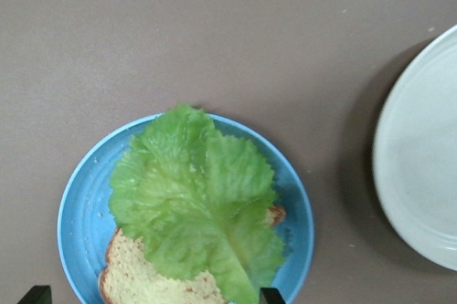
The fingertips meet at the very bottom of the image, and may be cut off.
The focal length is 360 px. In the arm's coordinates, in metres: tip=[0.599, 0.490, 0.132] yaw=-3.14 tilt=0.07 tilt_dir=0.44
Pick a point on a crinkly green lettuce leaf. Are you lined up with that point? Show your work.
Crinkly green lettuce leaf: at (194, 203)
Spot straight below the gripper: (174, 231)
Offset right in the image ≈ 0.015 m
Offset up in the image ≈ 0.021 m
Image right, in the arm's axes = (cos(yaw), sin(yaw)) = (cos(-3.14), sin(-3.14)) = (-1.000, -0.002)
Image up, in the arm's axes = (-sin(yaw), cos(yaw)) = (0.002, -1.000)
Move = offset right * image right + offset up * image up = 0.015 * (-1.000, -0.002) + 0.021 * (0.002, -1.000) = (-0.015, -0.021) m
New position = tip + move = (0.599, 0.490) + (-0.015, -0.021) = (0.584, 0.469) m
Length of the move = sqrt((-0.015)^2 + (-0.021)^2) = 0.026 m
Lined up (within 0.02 m)? 0.026 >= 0.02, so no
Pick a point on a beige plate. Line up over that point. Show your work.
Beige plate: at (437, 157)
Spot straight below the gripper: (174, 231)
Offset right in the image ≈ 0.205 m
Offset up in the image ≈ 0.049 m
Image right, in the arm's axes = (cos(yaw), sin(yaw)) = (cos(-3.14), sin(-3.14)) = (-1.000, -0.002)
Image up, in the arm's axes = (-sin(yaw), cos(yaw)) = (0.002, -1.000)
Move = offset right * image right + offset up * image up = 0.205 * (-1.000, -0.002) + 0.049 * (0.002, -1.000) = (-0.205, -0.049) m
New position = tip + move = (0.599, 0.490) + (-0.205, -0.049) = (0.394, 0.441) m
Length of the move = sqrt((-0.205)^2 + (-0.049)^2) = 0.211 m
Lined up before moving (within 0.02 m)? 0.211 >= 0.02, so no
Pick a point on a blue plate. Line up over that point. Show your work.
Blue plate: at (81, 248)
Spot straight below the gripper: (174, 231)
Offset right in the image ≈ -0.079 m
Offset up in the image ≈ -0.025 m
Image right, in the arm's axes = (cos(yaw), sin(yaw)) = (cos(-3.14), sin(-3.14)) = (-1.000, -0.002)
Image up, in the arm's axes = (-sin(yaw), cos(yaw)) = (0.002, -1.000)
Move = offset right * image right + offset up * image up = -0.079 * (-1.000, -0.002) + (-0.025) * (0.002, -1.000) = (0.079, 0.025) m
New position = tip + move = (0.599, 0.490) + (0.079, 0.025) = (0.678, 0.515) m
Length of the move = sqrt(0.079^2 + 0.025^2) = 0.083 m
Lined up before moving (within 0.02 m)? 0.083 >= 0.02, so no
